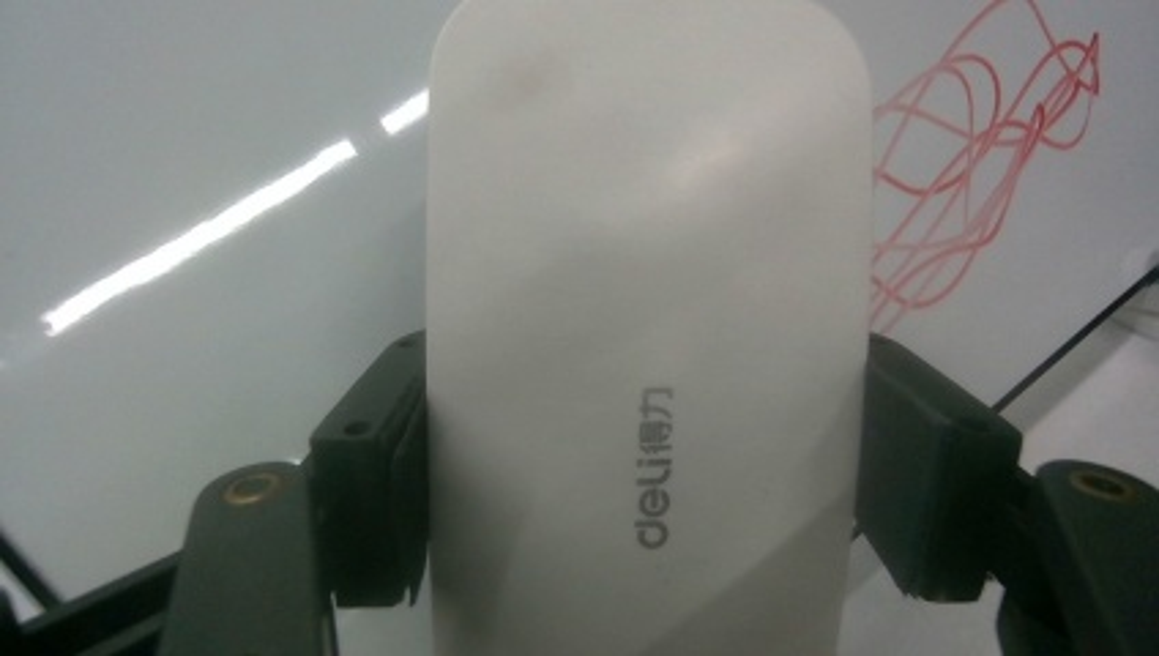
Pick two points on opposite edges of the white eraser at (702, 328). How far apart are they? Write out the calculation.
True size: about 6.2 cm
Opposite edges: (427, 328), (867, 328)
Apparent size = 867 - 427 = 440 px
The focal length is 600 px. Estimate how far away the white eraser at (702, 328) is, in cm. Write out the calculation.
Distance from the camera = focal length * true size / apparent size = 600 * 6.2 / 440 = 8.5 cm
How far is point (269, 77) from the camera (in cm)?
12.6
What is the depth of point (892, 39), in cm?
16.6
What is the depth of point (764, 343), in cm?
8.2
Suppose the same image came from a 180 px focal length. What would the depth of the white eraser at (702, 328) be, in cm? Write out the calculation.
Distance from the camera = focal length * true size / apparent size = 180 * 6.2 / 440 = 2.5 cm
